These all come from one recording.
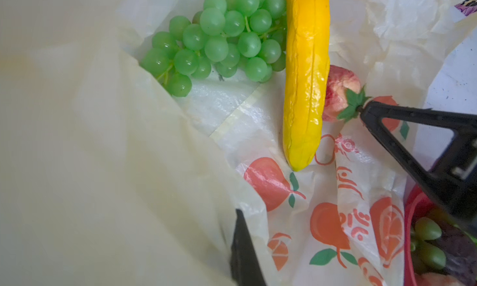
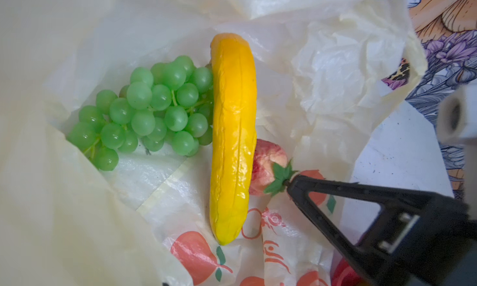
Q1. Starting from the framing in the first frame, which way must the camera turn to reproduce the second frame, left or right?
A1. right

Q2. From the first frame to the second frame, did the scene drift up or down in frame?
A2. down

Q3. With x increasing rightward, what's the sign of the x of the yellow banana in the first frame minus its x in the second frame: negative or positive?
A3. positive

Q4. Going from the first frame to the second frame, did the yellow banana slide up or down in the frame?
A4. down

